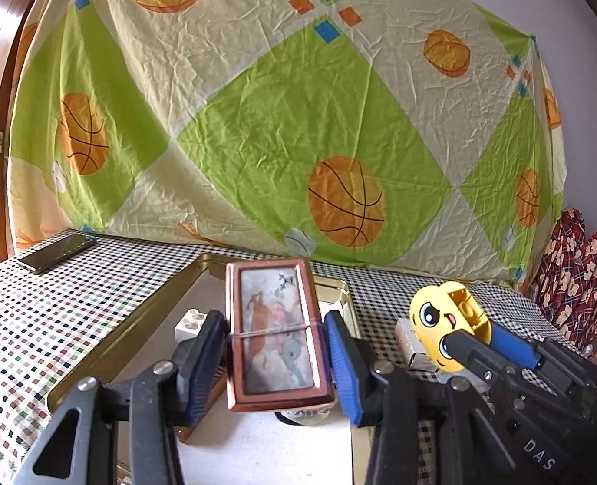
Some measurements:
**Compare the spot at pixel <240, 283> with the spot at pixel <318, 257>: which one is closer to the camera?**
spot at pixel <240, 283>

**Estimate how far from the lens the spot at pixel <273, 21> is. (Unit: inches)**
13.4

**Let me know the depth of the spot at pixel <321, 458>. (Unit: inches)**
5.6

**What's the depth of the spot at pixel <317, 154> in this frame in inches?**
16.9

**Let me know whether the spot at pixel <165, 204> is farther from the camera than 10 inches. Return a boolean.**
true

